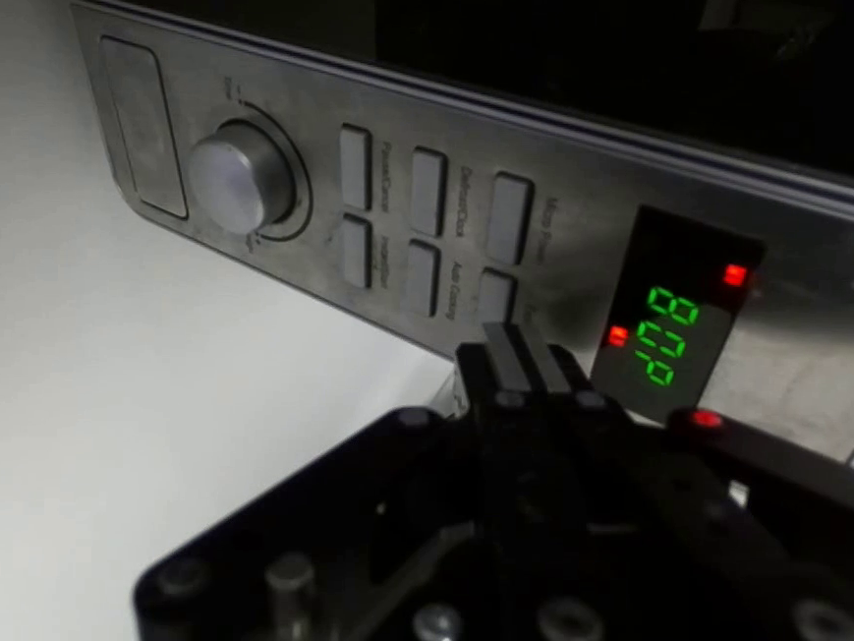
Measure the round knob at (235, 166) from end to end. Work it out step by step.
Real size ≈ 2.9 cm
Edge pixels: (218, 129), (263, 226)
Apparent size = sqrt((263 - 218)^2 + (226 - 129)^2) = 107 px
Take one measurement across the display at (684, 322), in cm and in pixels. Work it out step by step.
Real size ≈ 2.4 cm
Edge pixels: (614, 300), (726, 336)
Apparent size = sqrt((726 - 614)^2 + (336 - 300)^2) = 118 px
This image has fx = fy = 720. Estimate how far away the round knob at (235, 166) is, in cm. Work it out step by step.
Distance from the camera = focal length * real size / apparent size = 720 * 2.9 / 107 = 19.5 cm
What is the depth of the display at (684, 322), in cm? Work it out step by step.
Distance from the camera = focal length * real size / apparent size = 720 * 2.4 / 118 = 14.6 cm
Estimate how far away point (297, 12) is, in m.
0.173
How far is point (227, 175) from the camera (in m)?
0.200
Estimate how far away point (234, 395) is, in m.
0.411
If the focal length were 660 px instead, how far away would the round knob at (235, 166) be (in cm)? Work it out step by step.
Distance from the camera = focal length * real size / apparent size = 660 * 2.9 / 107 = 17.9 cm
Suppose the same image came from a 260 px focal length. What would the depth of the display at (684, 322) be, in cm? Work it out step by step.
Distance from the camera = focal length * real size / apparent size = 260 * 2.4 / 118 = 5.3 cm
